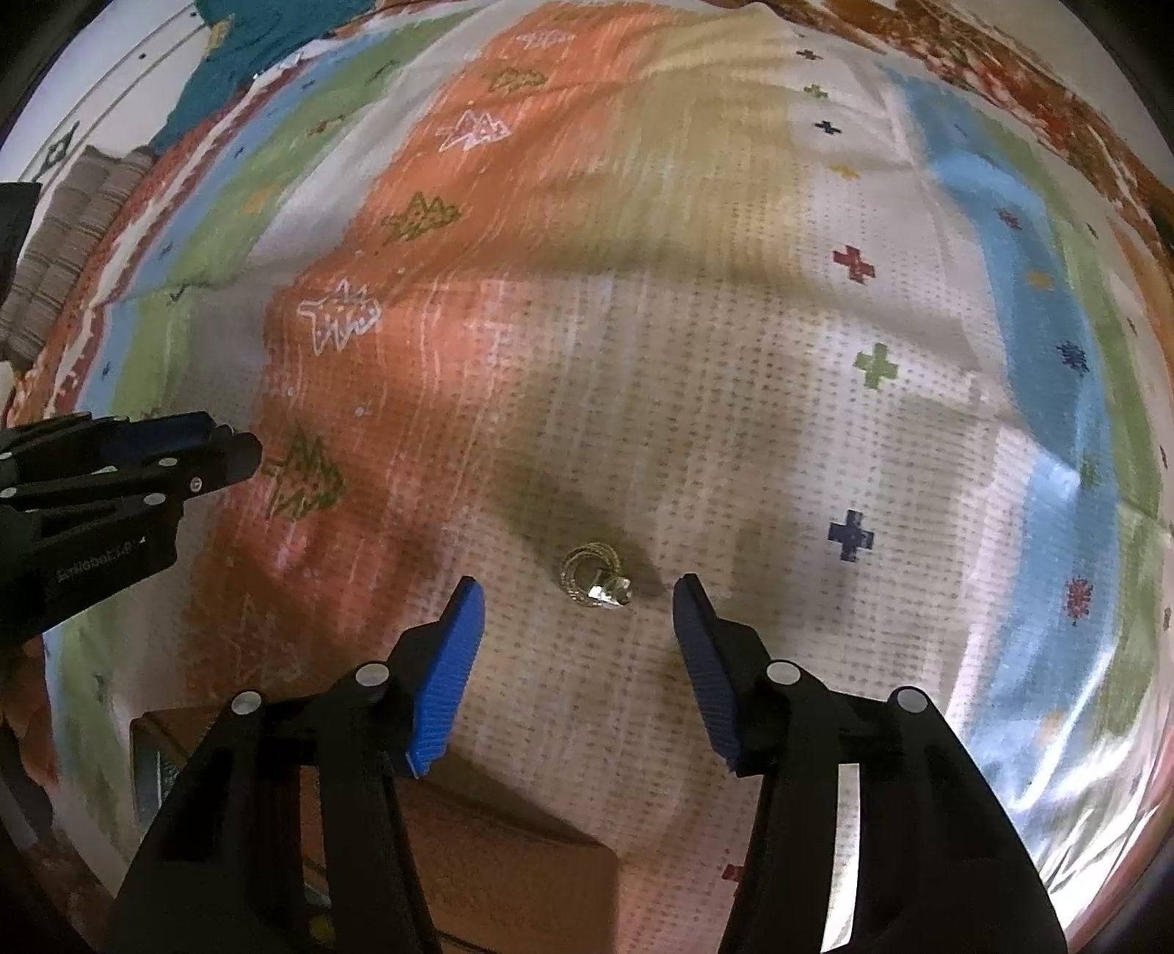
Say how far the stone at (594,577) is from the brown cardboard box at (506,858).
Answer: 9.4 cm
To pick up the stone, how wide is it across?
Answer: 2.0 cm
